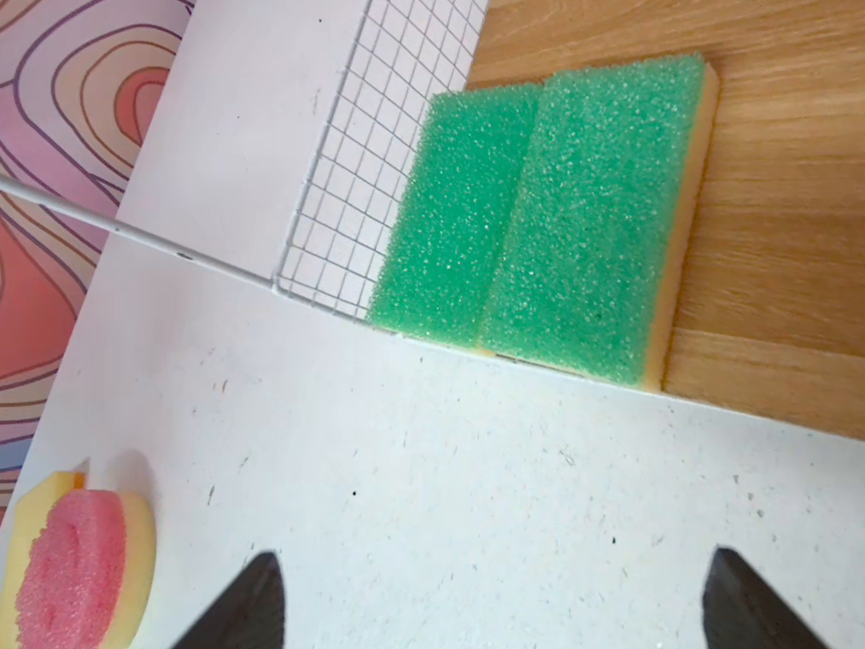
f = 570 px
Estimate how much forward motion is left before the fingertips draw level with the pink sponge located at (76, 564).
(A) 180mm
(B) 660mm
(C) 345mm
A
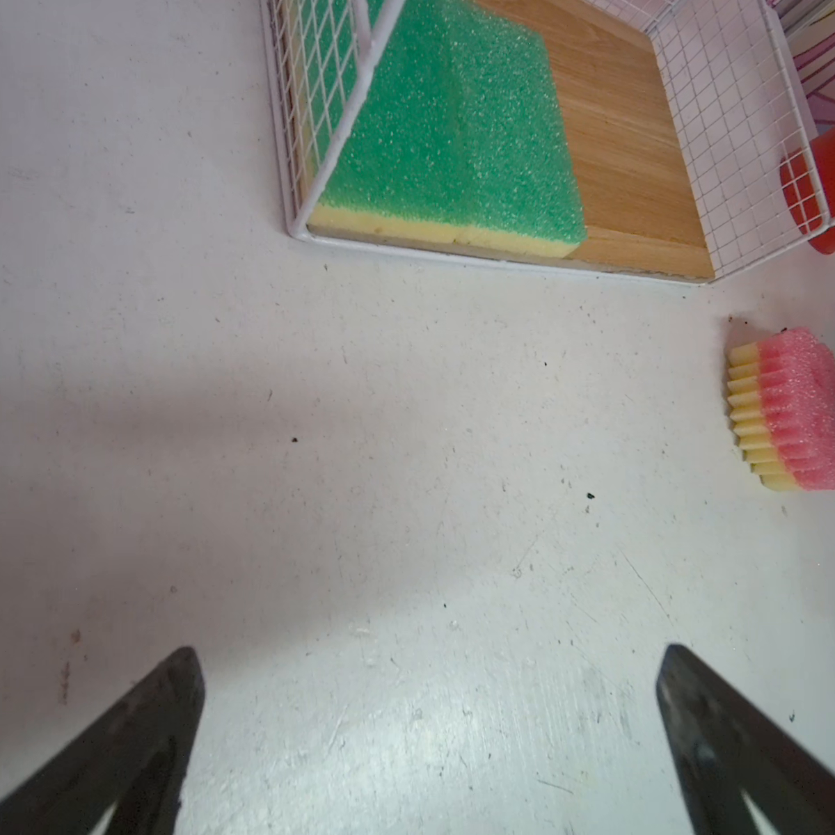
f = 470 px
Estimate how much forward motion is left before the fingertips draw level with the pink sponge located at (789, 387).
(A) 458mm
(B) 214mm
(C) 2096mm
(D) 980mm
B
